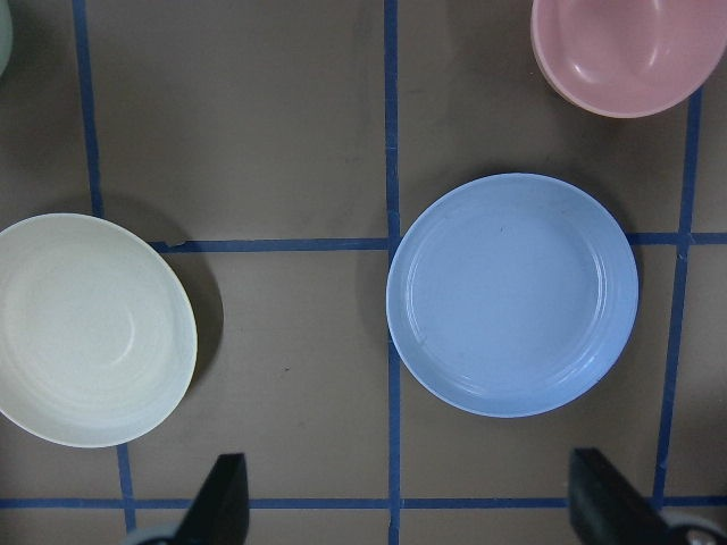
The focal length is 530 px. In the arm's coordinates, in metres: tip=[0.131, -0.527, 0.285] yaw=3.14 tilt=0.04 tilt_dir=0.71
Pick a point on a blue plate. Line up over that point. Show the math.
Blue plate: pixel (511, 293)
Going straight down, the gripper lands at: (392, 303)
Error right in the picture ≈ 0.101 m
Error up in the picture ≈ 0.004 m
Picture right, in the arm's axes = (cos(yaw), sin(yaw)) = (cos(3.14), sin(3.14)) = (-1.000, 0.002)
Picture up, in the arm's axes = (-sin(yaw), cos(yaw)) = (-0.002, -1.000)
Move = error right × picture right + error up × picture up = 0.101 × (-1.000, 0.002) + 0.004 × (-0.002, -1.000) = (-0.101, -0.004) m
Target = tip + move = (0.131, -0.527) + (-0.101, -0.004) = (0.030, -0.531) m
Distance to move = √((-0.101)² + (-0.004)²) = 0.101 m
Lined up before the move (within 0.02 m)? 0.101 ≥ 0.02, so no
